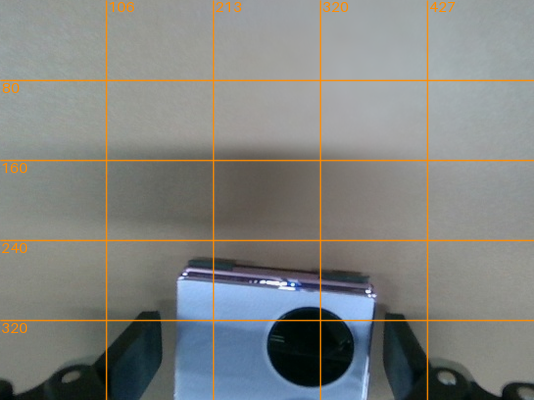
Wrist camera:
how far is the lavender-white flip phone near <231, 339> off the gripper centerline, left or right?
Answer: 0.6 inches to the left
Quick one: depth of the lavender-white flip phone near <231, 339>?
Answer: 5.4 inches
